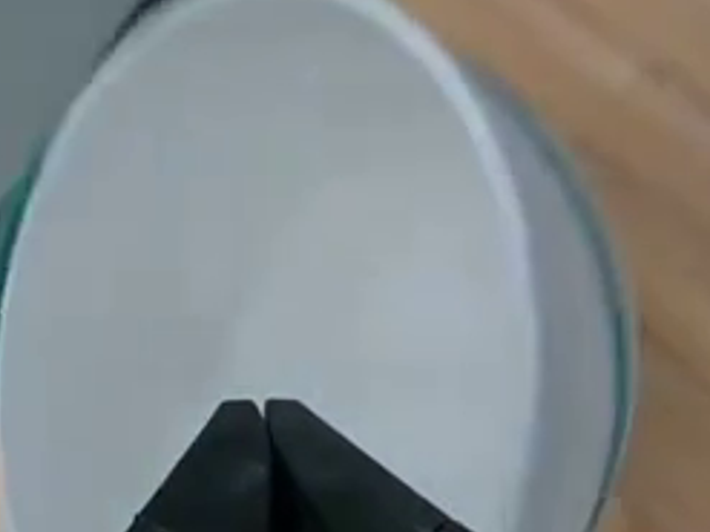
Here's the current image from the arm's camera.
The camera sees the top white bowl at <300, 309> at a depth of 0.218 m.
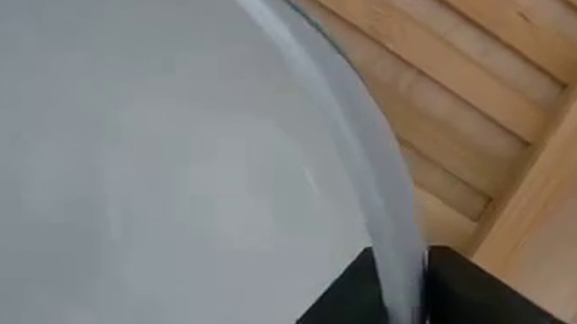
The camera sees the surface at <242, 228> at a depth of 0.156 m.
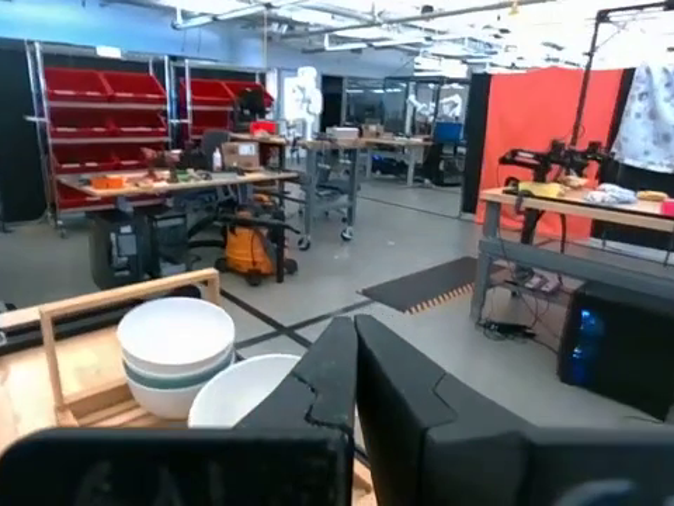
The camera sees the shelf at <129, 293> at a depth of 0.611 m.
